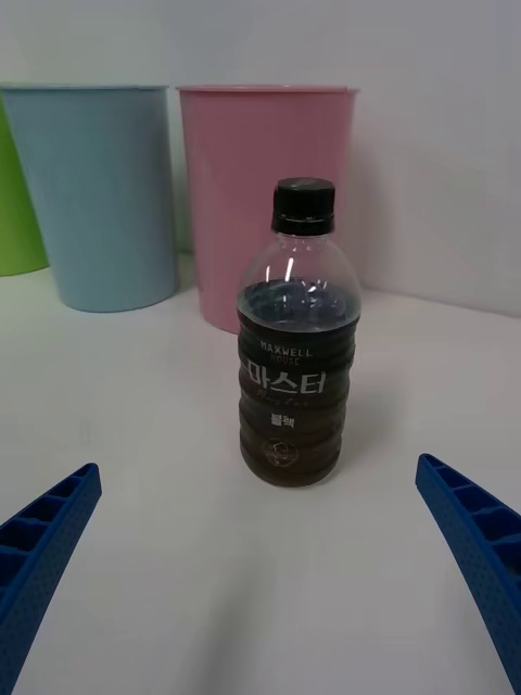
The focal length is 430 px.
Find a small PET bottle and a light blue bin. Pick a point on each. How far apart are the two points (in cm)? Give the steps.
Small PET bottle: at (299, 354), depth: about 21.8 cm
Light blue bin: at (105, 196), depth: about 42.1 cm
Gap in the image plane: about 23.1 cm
Depth gap = 42.1 - 21.8 = 20.3 cm
Distance = sqrt(gap in the image plane^2 + depth gap^2) = sqrt(23.1^2 + 20.3^2) = 30.8 cm
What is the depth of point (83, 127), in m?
0.382
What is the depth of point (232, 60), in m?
0.477
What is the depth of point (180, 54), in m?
0.499
